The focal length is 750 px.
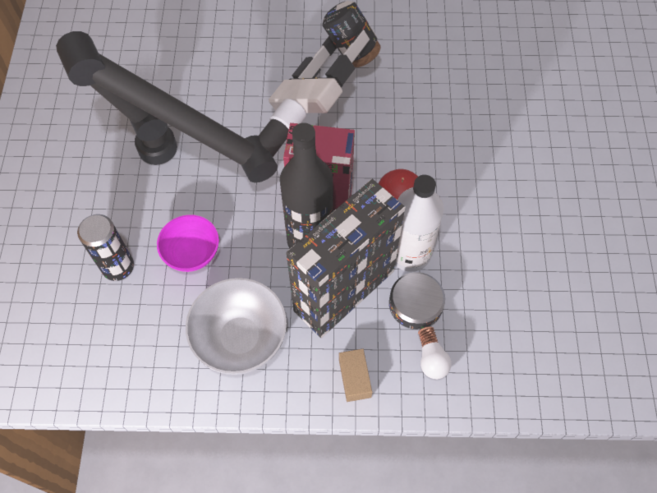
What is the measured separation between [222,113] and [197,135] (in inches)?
8.44

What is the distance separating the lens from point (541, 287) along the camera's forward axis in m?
1.193

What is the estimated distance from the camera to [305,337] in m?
1.158

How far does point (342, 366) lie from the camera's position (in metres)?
1.102

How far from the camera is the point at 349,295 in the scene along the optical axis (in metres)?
1.107

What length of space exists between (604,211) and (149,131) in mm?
763

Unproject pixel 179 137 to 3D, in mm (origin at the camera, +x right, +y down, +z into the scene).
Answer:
(-263, -192, 1322)

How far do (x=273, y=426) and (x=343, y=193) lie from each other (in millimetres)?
366

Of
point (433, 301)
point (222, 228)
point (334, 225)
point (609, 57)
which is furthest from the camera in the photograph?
point (609, 57)

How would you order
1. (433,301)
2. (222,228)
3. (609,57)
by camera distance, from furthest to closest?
(609,57) → (222,228) → (433,301)

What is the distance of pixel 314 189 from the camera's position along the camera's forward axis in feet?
3.405

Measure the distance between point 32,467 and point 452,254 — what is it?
3.173 ft

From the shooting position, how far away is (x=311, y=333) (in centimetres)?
116.1

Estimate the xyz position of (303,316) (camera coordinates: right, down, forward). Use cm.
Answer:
(-3.8, 10.8, 114.9)

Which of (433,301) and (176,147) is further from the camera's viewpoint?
(176,147)

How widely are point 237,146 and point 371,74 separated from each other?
1.143 feet

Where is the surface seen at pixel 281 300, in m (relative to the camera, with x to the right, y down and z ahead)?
(-0.075, 0.085, 1.185)

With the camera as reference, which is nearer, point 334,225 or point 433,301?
point 334,225

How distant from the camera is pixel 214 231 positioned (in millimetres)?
1199

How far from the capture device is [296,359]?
1142 mm

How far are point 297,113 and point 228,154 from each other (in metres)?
0.137

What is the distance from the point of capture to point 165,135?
1282 millimetres
